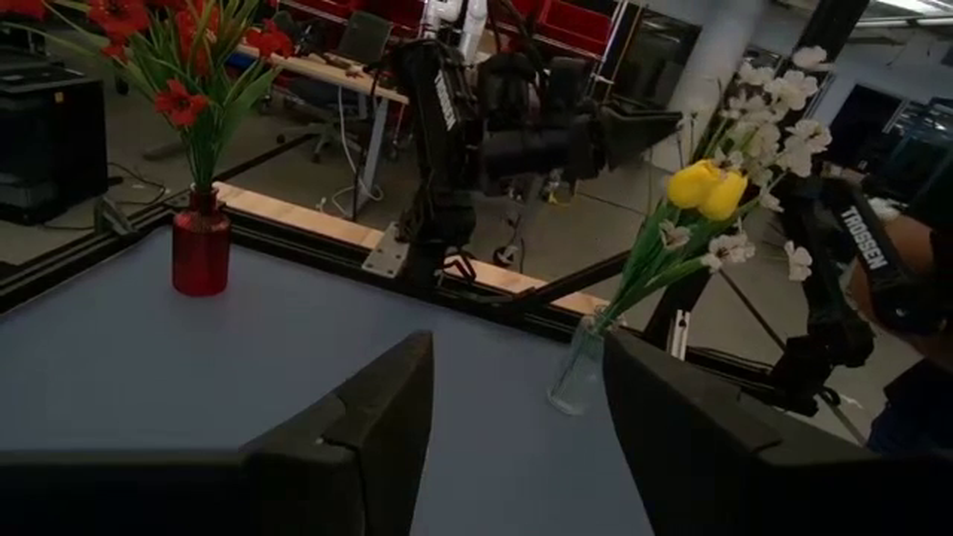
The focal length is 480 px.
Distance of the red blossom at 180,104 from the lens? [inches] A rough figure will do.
15
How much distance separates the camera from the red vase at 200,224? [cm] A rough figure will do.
54
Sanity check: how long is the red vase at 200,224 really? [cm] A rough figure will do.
12
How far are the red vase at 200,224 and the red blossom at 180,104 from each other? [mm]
197
